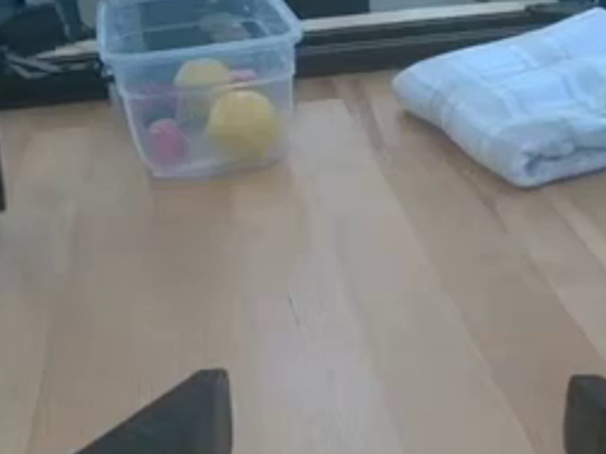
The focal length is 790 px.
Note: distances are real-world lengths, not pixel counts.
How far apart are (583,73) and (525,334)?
23.3cm

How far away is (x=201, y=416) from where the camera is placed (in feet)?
0.306

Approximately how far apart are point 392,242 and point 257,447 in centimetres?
16.2

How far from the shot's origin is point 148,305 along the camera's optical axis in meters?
0.382

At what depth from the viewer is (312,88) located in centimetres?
64.9

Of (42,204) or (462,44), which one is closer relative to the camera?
(42,204)

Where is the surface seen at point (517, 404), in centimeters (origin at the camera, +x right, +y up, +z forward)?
(8.4, -6.9, 29.9)

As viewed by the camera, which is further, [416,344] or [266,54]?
[266,54]

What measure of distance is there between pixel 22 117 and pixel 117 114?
0.253 feet

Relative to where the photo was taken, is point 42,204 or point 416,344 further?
point 42,204

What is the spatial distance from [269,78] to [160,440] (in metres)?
0.411

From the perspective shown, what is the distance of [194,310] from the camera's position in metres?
0.375

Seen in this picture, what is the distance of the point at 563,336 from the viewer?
33.5 centimetres

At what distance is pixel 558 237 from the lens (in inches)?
16.12

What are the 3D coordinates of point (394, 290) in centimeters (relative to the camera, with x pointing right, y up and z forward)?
(4.4, -3.1, 37.7)

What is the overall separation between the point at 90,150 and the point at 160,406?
49.4 cm

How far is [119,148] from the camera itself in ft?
1.858

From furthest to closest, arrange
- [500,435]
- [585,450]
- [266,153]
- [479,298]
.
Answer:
[266,153]
[479,298]
[500,435]
[585,450]

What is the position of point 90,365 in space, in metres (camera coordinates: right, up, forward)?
(-0.092, -0.061, 0.343)

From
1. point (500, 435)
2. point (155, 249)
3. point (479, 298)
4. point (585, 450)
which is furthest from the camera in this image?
point (155, 249)

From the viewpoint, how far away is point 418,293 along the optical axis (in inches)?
14.67

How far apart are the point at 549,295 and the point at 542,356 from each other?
4.8 centimetres

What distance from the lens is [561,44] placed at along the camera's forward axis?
554mm
